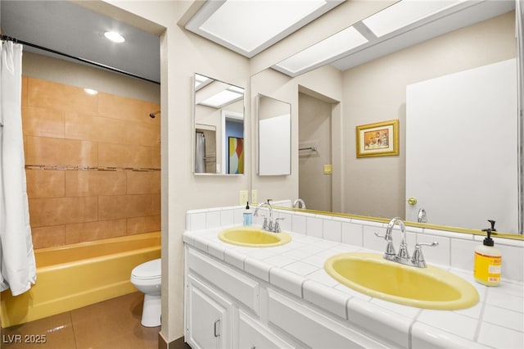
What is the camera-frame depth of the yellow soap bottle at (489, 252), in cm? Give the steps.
Edge pixels: (490, 219), (487, 286)
Actual size parallel to the image plane: about 22.8 cm
Size in pixels = sqrt((490 - 487)^2 + (286 - 219)^2) = 67 px
Focal length: about 230 px
Depth = focal length * actual size / size in pixels = 230 * 22.8 / 67 = 78.3 cm
